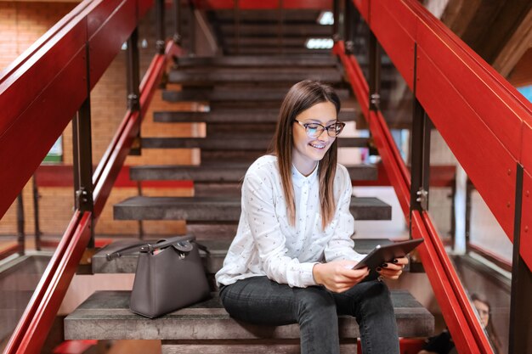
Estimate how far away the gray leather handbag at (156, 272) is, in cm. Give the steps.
Endpoints: (106, 255), (209, 296)
True size ≈ 36.7 cm
Size in the image = √((209 - 106)² + (296 - 255)²) = 111 px
Focal length ≈ 570 px
Distance = focal length × true size / size in the image = 570 × 36.7 / 111 = 188.5 cm
